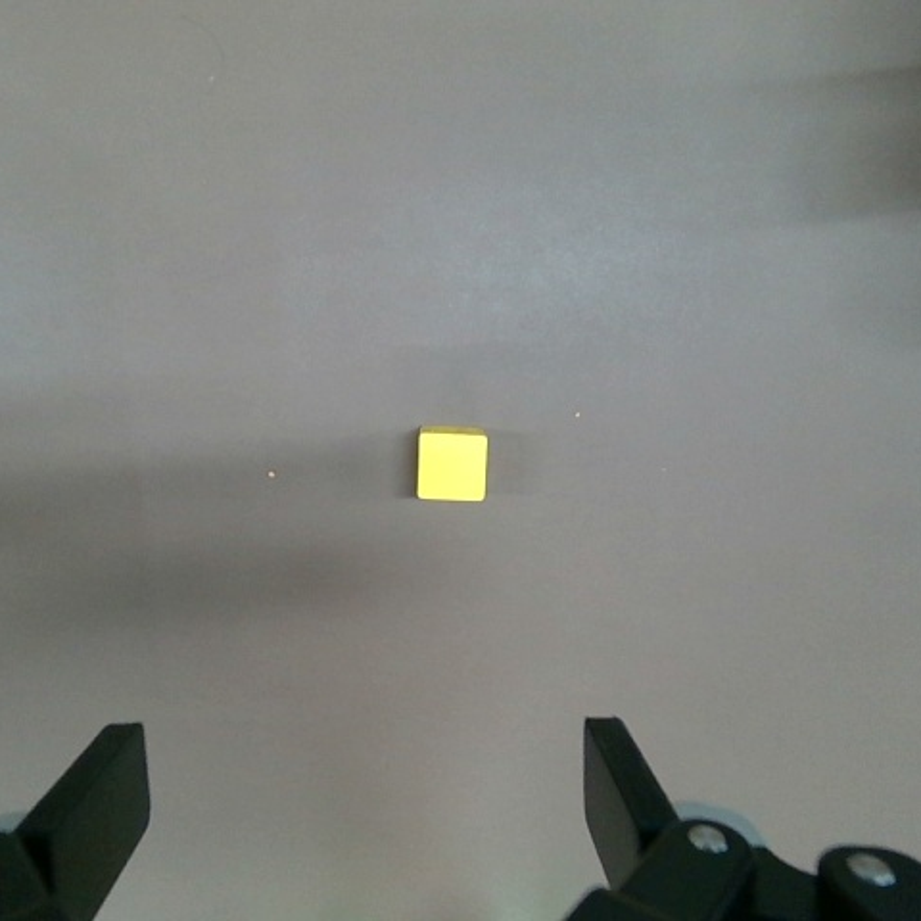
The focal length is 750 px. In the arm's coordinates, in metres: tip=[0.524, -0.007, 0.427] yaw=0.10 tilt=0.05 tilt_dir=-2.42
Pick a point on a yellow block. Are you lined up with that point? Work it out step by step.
Yellow block: at (451, 455)
Where the gripper would land: (418, 467)
Gap right in the image ≈ 0.025 m
Gap up in the image ≈ 0.009 m
Image right, in the arm's axes = (cos(yaw), sin(yaw)) = (cos(0.10), sin(0.10)) = (0.995, 0.100)
Image up, in the arm's axes = (-sin(yaw), cos(yaw)) = (-0.100, 0.995)
Move = gap right × image right + gap up × image up = 0.025 × (0.995, 0.100) + 0.009 × (-0.100, 0.995) = (0.024, 0.011) m
Target = tip + move = (0.524, -0.007) + (0.024, 0.011) = (0.548, 0.004) m
Distance to move = √(0.024² + 0.011²) = 0.026 m
Lined up (within 0.02 m)? 0.026 ≥ 0.02, so no
